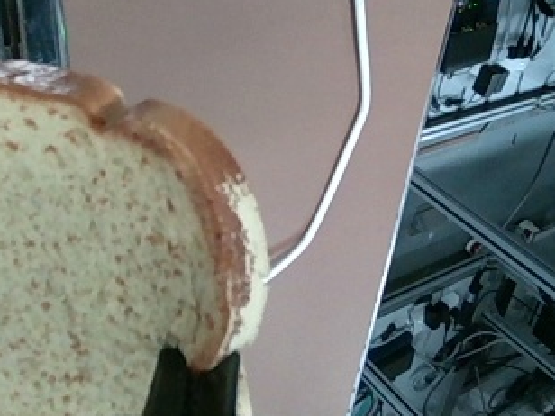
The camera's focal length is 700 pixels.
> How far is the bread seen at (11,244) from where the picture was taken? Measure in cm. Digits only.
16.1
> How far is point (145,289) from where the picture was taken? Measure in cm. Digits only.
15.0
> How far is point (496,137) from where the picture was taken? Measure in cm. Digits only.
221.3
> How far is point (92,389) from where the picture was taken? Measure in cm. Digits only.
16.8
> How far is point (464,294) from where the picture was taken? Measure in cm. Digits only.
249.2
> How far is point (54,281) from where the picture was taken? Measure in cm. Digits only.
16.1
